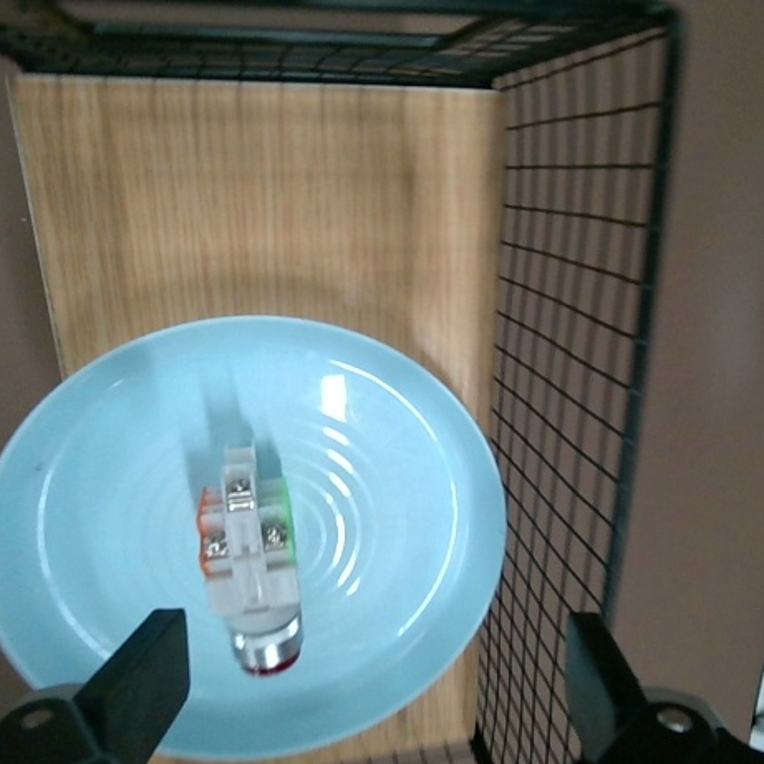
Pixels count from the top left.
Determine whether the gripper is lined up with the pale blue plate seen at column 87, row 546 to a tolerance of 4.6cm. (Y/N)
N
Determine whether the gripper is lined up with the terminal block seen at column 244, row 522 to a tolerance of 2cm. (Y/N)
N
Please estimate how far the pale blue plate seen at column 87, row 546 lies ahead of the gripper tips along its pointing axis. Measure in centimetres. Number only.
7
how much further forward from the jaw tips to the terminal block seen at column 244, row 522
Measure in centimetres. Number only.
5
